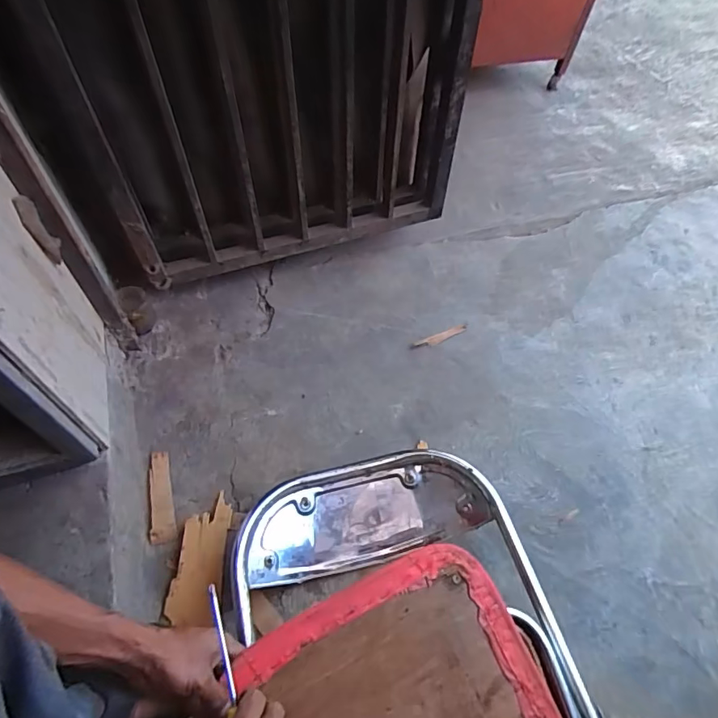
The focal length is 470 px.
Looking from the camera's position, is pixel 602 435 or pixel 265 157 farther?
pixel 265 157

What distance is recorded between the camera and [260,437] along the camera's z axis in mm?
853

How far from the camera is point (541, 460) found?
0.856 metres

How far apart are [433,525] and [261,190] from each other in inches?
36.40

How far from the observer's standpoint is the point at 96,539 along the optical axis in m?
0.619

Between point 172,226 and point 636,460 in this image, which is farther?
point 172,226

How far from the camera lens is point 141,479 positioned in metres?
0.776

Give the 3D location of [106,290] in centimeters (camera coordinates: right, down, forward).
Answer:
(-42.1, -11.4, 79.0)

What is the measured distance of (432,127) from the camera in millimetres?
976

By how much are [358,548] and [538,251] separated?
85.9cm

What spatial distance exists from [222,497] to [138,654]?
0.319 metres

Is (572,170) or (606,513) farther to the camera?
(572,170)

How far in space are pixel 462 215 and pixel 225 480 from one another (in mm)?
889

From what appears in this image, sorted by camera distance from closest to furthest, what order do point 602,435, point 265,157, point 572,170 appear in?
point 602,435 < point 265,157 < point 572,170

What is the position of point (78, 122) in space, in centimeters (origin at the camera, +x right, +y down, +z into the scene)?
(-40.6, -34.3, 68.7)

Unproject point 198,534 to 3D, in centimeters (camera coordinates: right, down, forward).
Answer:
(-25.2, 27.6, 74.3)

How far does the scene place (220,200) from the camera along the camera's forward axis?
3.268 feet

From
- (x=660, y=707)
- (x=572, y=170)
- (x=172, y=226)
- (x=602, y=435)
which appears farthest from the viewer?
(x=572, y=170)

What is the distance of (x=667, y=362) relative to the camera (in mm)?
1009

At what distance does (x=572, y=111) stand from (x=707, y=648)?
1.556 metres

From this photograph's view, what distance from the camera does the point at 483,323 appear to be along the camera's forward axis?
1045mm

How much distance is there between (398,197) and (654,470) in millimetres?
764

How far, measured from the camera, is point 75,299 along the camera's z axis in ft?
2.319
